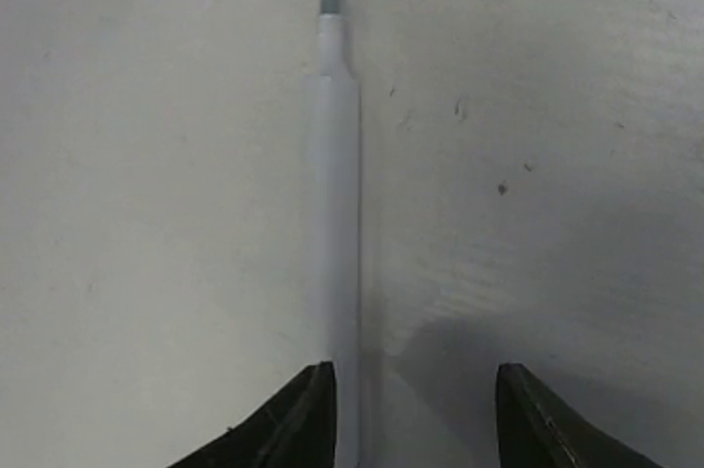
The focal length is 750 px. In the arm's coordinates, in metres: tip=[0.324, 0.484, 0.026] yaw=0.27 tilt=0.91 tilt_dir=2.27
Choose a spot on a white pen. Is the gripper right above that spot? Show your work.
White pen: at (333, 94)
Spot straight below the gripper: (435, 351)
Offset right in the image ≈ -0.023 m
Offset up in the image ≈ 0.054 m
Image right, in the arm's axes = (cos(yaw), sin(yaw)) = (cos(0.27), sin(0.27)) = (0.964, 0.267)
Image up, in the arm's axes = (-sin(yaw), cos(yaw)) = (-0.267, 0.964)
Move = offset right × image right + offset up × image up = -0.023 × (0.964, 0.267) + 0.054 × (-0.267, 0.964) = (-0.037, 0.046) m
New position = tip + move = (0.324, 0.484) + (-0.037, 0.046) = (0.287, 0.530) m
Distance to move = √((-0.037)² + 0.046²) = 0.059 m
Lined up (within 0.02 m)? 0.059 ≥ 0.02, so no
